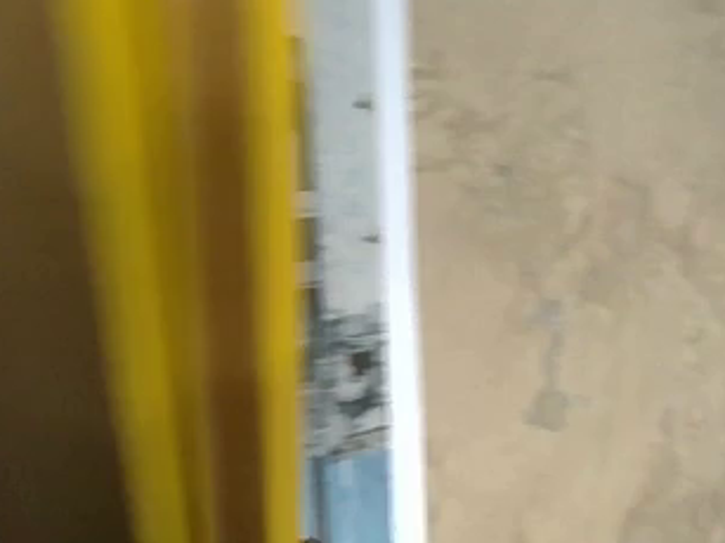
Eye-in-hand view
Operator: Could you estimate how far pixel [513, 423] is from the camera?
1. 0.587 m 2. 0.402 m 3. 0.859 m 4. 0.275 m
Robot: 2.
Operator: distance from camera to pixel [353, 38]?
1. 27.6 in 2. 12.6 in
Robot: 2.
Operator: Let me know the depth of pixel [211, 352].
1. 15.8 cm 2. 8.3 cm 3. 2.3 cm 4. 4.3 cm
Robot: 2.
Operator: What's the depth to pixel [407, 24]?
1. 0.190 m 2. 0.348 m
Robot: 2.
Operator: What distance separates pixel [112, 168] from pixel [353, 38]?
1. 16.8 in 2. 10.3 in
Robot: 2.
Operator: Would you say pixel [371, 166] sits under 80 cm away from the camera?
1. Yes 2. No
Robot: 1.
